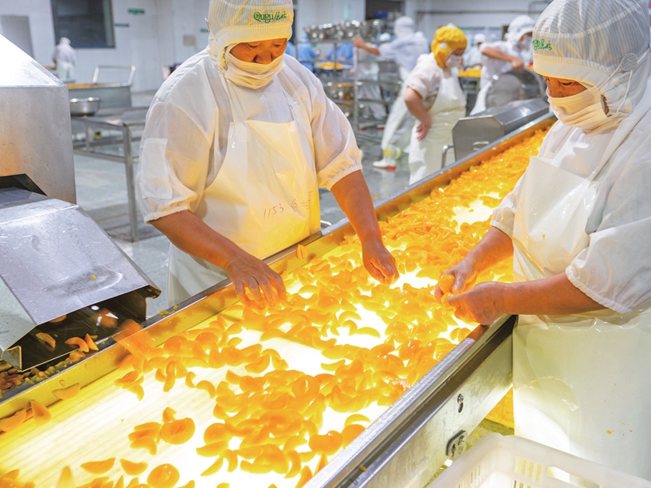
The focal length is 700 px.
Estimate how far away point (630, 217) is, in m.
1.30
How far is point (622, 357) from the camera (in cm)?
145.1
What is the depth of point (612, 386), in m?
1.47
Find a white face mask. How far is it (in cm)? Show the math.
Position in the image: (580, 109)
Edge pixels: (551, 107), (607, 114)
Span in pixels = sqrt((607 - 551)**2 + (114 - 107)**2) = 56 px
True span ~ 11.1 cm
Depth = focal length * true span / span in pixels = 700 * 11.1 / 56 = 138.8 cm
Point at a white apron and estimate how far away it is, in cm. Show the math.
Position in the image: (254, 194)
Edge pixels: (176, 303), (305, 111)
Span in pixels = sqrt((305 - 176)**2 + (303 - 111)**2) = 231 px
True span ~ 61.9 cm
Depth = focal length * true span / span in pixels = 700 * 61.9 / 231 = 187.6 cm
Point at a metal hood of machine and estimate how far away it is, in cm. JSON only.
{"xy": [10, 264], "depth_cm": 118.3}
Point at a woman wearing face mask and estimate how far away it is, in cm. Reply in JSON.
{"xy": [247, 150], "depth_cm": 179.8}
